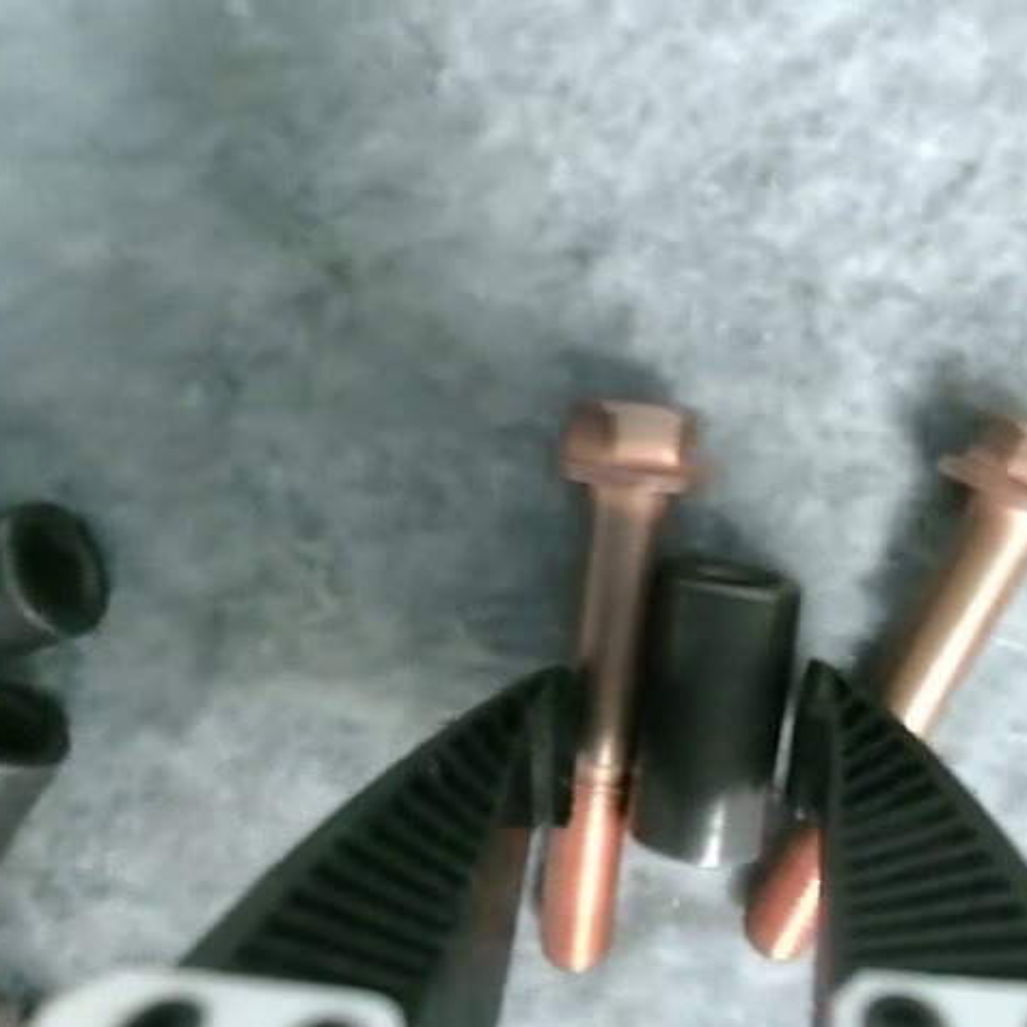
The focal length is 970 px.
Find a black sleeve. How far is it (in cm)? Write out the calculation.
Pixel: (715, 700)
Endpoints: (700, 865), (727, 562)
Size in the image = √((727 − 700)² + (865 − 562)²) = 304 px
Real size ≈ 3.5 cm
Distance from the camera = focal length × real size / size in the image = 970 × 3.5 / 304 = 11.2 cm
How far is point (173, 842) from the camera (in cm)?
12.7
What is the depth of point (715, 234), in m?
0.117
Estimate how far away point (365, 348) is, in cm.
11.9
